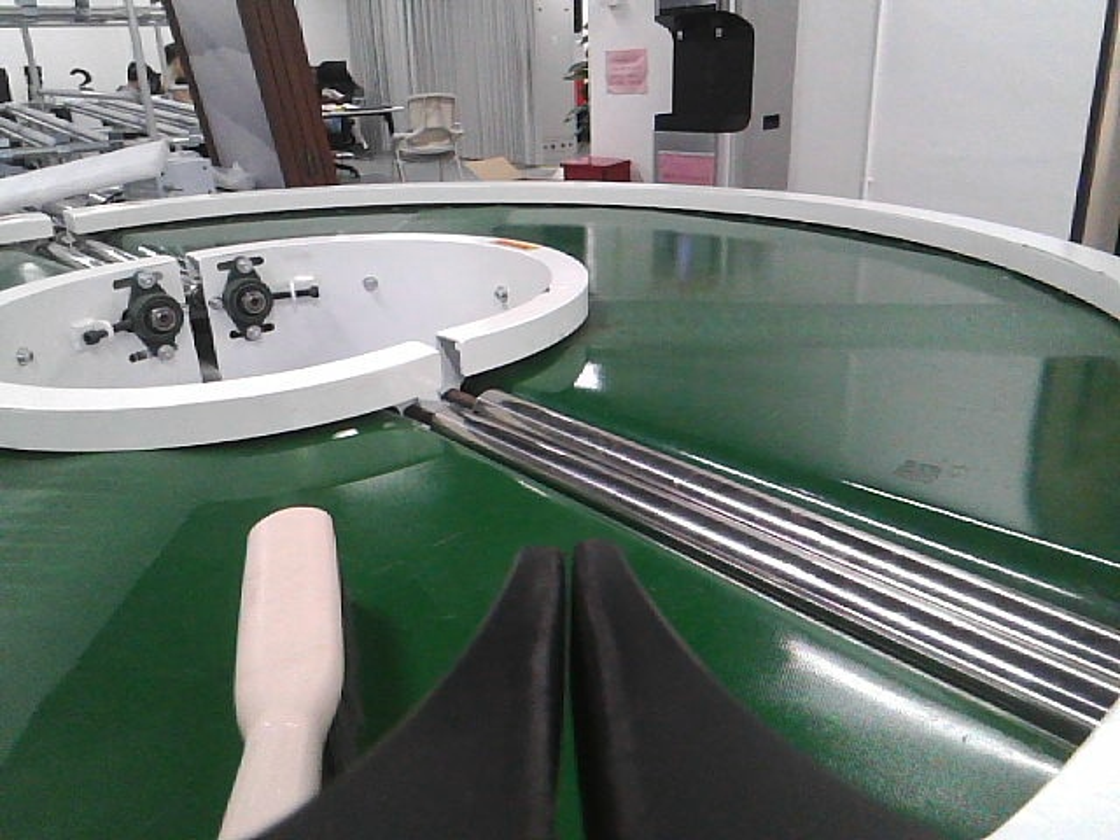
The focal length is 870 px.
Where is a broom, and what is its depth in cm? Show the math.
Location: (287, 655)
Opposite edges: (235, 671), (343, 680)
Span in the image = √((343 - 235)² + (680 - 671)²) = 108 px
Physical span ≈ 4.0 cm
Depth = focal length · physical span / span in the image = 870 · 4.0 / 108 = 32.2 cm
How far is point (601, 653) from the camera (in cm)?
9.0
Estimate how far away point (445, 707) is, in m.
0.079
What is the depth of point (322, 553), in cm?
37.1
